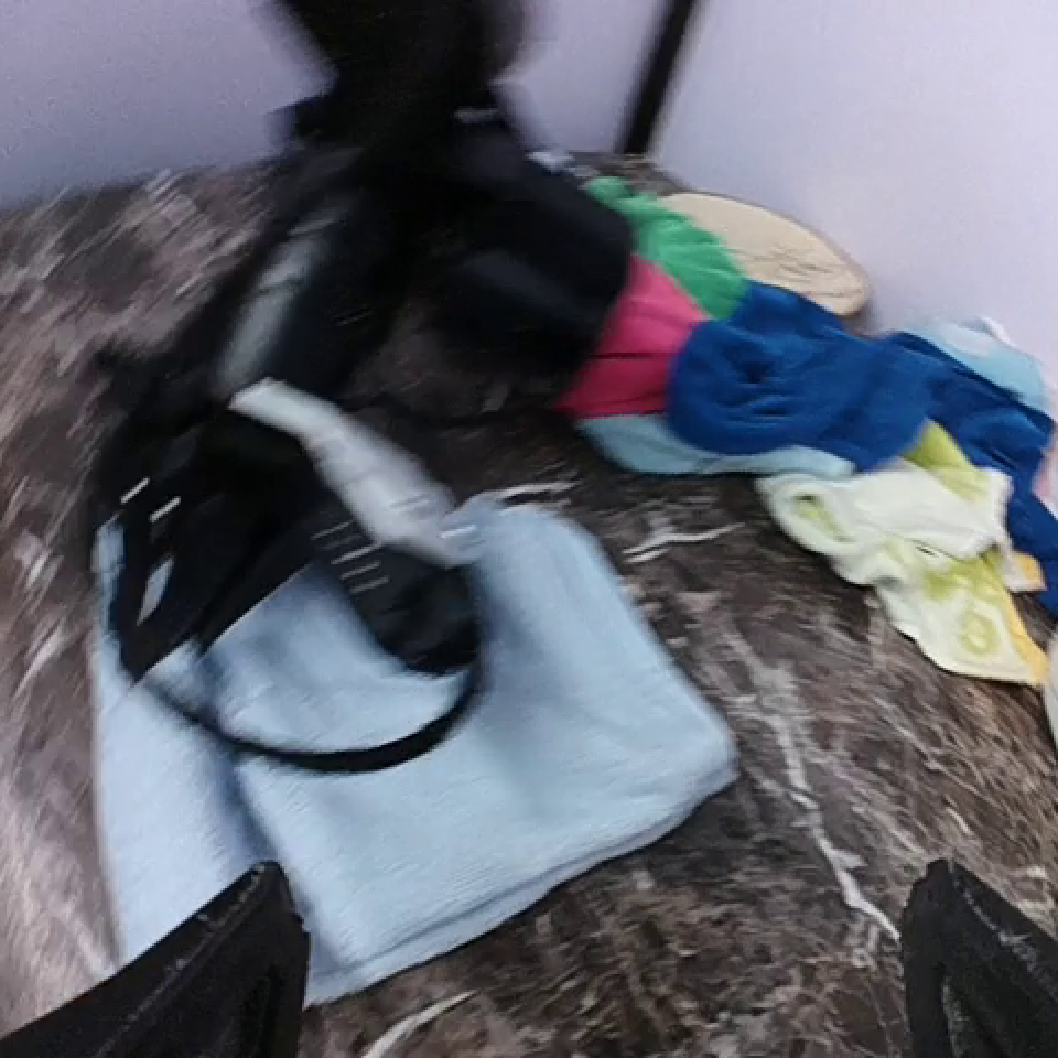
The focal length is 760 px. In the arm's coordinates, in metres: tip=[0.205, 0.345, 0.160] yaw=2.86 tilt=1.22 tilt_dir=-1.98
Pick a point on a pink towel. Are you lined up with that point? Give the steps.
Pink towel: pixel (653, 320)
Where the gripper would land if it went straight down: (449, 1019)
Gap right in the image ~ 0.061 m
Gap up in the image ~ 0.330 m
Image right, in the arm's axes = (cos(yaw), sin(yaw)) = (cos(2.86), sin(2.86)) = (-0.961, 0.278)
Image up, in the arm's axes = (-sin(yaw), cos(yaw)) = (-0.278, -0.961)
Move = gap right * image right + gap up * image up = 0.061 * (-0.961, 0.278) + 0.330 * (-0.278, -0.961) = (-0.150, -0.300) m
Target = tip + move = (0.205, 0.345) + (-0.150, -0.300) = (0.055, 0.045) m
Distance to move = sqrt((-0.150)**2 + (-0.300)**2) = 0.335 m
Lined up (within 0.02 m)? 0.335 >= 0.02, so no
